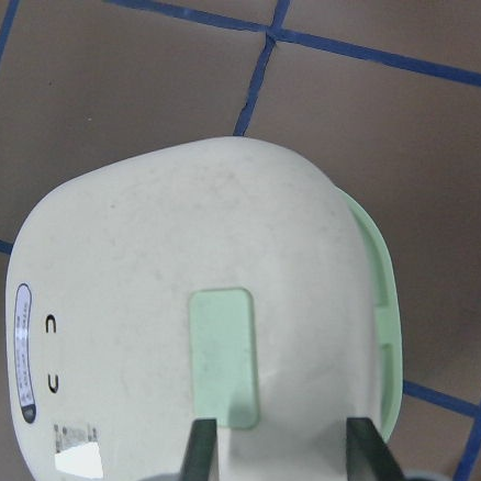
In your own frame, how far and which ways do you need to move to touch the pale green button?
A: left by 0.7 inches / up by 1.0 inches / forward by 0.8 inches B: left by 0.7 inches / down by 1.0 inches / forward by 0.8 inches
A
